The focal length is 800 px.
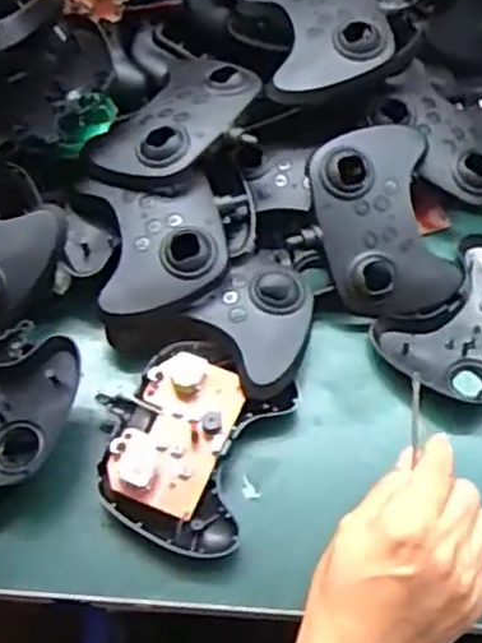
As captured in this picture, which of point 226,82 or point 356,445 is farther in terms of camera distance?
point 226,82

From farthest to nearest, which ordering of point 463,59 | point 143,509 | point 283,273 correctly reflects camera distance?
1. point 463,59
2. point 283,273
3. point 143,509

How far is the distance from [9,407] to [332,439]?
0.187m

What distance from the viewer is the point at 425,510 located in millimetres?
392

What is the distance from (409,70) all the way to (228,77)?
13.5 cm

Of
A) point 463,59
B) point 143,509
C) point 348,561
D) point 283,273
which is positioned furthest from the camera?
point 463,59

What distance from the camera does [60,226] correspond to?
0.492 metres

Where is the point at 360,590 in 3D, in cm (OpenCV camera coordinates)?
(5.8, 13.1, 38.6)

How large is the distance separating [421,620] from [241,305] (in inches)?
7.98

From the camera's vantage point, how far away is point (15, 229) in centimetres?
47.9

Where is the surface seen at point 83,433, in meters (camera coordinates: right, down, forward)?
(-0.094, 0.067, 0.476)

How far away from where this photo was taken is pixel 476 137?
0.538m

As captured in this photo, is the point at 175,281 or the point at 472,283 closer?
the point at 175,281

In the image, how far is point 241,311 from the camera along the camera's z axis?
1.573ft

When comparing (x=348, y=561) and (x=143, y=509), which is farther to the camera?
(x=143, y=509)

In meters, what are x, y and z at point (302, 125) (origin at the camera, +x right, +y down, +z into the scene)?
(0.043, -0.135, 0.556)

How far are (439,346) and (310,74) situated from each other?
0.193 m

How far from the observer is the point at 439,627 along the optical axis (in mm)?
392

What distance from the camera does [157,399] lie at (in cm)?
46.4

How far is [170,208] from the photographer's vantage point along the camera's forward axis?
1.603 ft

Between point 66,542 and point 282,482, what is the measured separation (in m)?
0.126

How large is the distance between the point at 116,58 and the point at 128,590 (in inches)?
13.86

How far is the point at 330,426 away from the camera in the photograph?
1.553 ft
